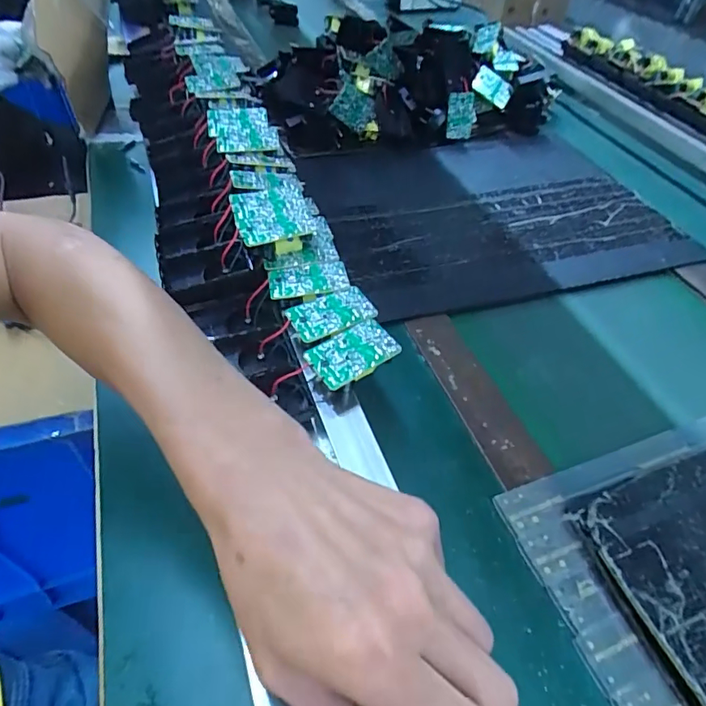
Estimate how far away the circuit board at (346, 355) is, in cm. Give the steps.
Endpoints: (315, 375), (390, 335)
Actual size ≈ 6.1 cm
Size in the image = √((390 − 315)² + (375 − 335)²) = 85 px
Focal length ≈ 490 px
Distance from the camera = focal length × actual size / size in the image = 490 × 6.1 / 85 = 35.2 cm
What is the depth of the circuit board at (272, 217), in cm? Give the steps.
Endpoints: (234, 222), (309, 207)
Actual size ≈ 6.6 cm
Size in the image = √((309 − 234)² + (222 − 207)²) = 76 px
Distance from the camera = focal length × actual size / size in the image = 490 × 6.6 / 76 = 42.6 cm
